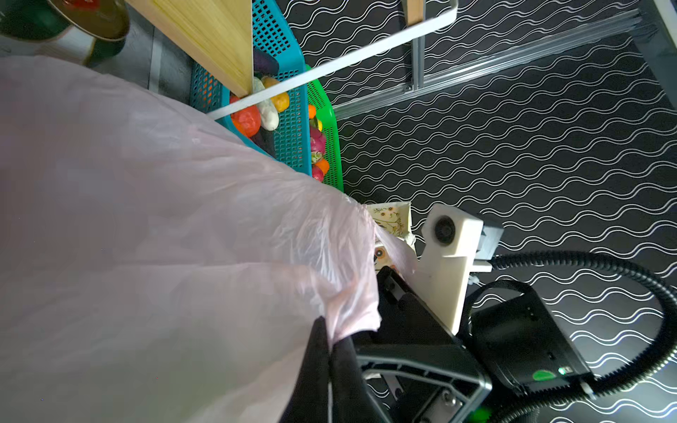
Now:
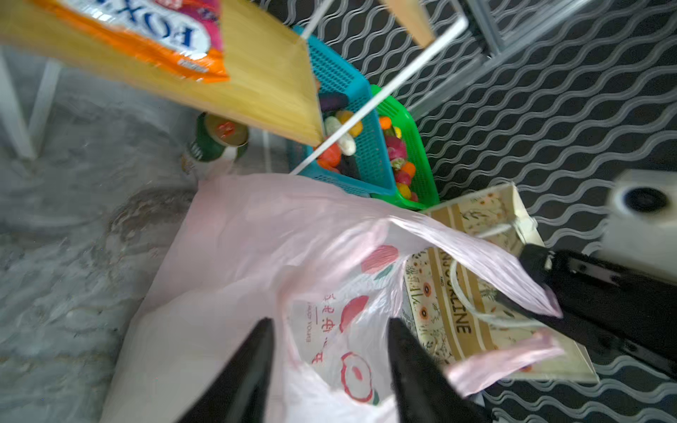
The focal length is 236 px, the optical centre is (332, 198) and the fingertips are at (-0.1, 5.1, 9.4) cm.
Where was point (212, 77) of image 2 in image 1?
out of view
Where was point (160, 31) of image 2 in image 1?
out of view
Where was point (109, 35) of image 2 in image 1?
out of view
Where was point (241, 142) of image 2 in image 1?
[111, 36]
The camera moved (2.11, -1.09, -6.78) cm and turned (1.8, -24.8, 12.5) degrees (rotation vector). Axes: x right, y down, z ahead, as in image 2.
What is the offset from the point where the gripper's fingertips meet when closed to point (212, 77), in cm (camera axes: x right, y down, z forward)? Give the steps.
Same point in image 1: out of view, so can't triangulate
Estimated depth ≈ 22.9 cm
Right of the camera ≈ -11.6 cm
Down from the camera ≈ -10.9 cm
Offset = (right, down, depth) - fingertips = (-11.6, -10.9, 22.9) - (-0.1, 5.1, 9.4) = (-11.5, -16.0, 13.5) cm
If I closed now, would that point be between the fingertips? no
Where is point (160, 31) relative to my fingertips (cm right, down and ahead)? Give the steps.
Same point in image 1: out of view, so can't triangulate
Estimated depth ≈ 20.2 cm
Right of the camera ≈ -14.7 cm
Down from the camera ≈ -13.3 cm
Offset = (right, down, depth) - fingertips = (-14.7, -13.3, 20.2) - (-0.1, 5.1, 9.4) = (-14.6, -18.4, 10.8) cm
If I closed now, would that point be between the fingertips? no
